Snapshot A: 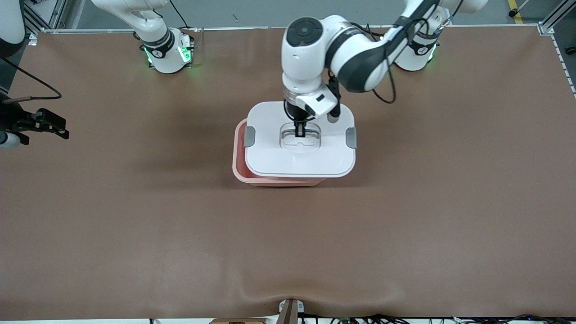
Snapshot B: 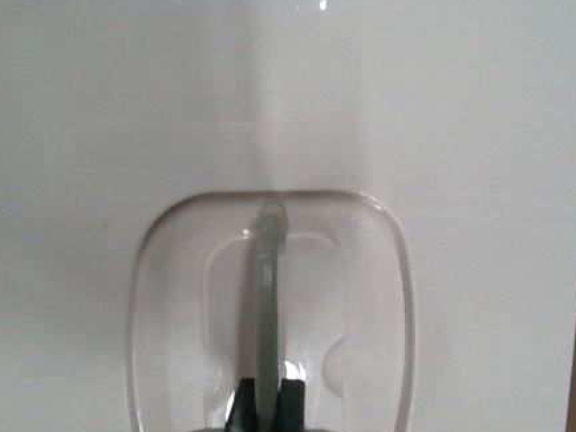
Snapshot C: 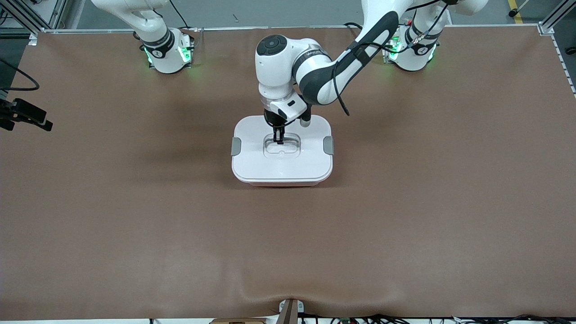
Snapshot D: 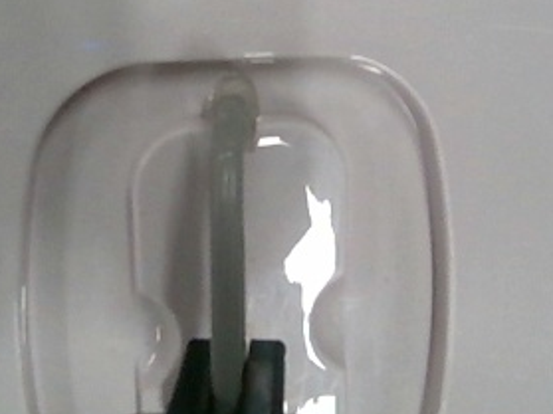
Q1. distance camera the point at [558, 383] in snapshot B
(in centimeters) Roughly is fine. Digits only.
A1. 25

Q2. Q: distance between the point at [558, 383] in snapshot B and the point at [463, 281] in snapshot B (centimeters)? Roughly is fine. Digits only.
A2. 8

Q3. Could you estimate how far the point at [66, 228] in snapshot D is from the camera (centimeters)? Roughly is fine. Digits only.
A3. 17

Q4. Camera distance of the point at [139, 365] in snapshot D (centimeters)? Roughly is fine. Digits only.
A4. 18

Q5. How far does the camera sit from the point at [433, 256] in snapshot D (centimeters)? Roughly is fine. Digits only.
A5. 19

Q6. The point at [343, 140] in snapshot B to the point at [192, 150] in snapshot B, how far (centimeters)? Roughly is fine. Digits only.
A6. 6

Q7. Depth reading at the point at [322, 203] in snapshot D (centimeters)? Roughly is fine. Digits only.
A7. 18

